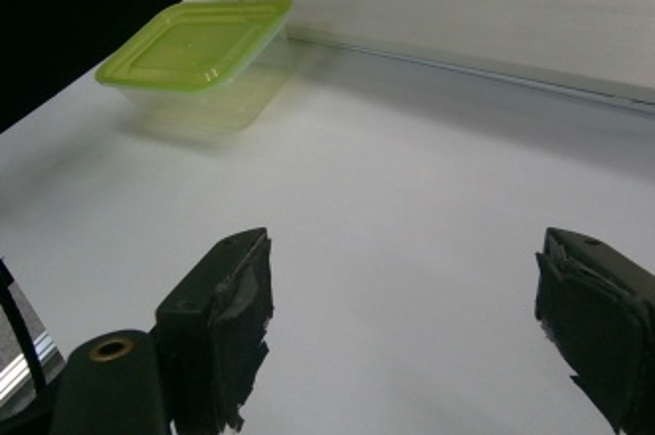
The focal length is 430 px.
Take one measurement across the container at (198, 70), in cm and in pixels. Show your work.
Actual size ~ 15.1 cm
Edge pixels: (103, 64), (289, 64)
Size in pixels = 289 - 103 = 186 px
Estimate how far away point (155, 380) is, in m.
0.061
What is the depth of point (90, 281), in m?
0.281
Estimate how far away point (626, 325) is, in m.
0.070
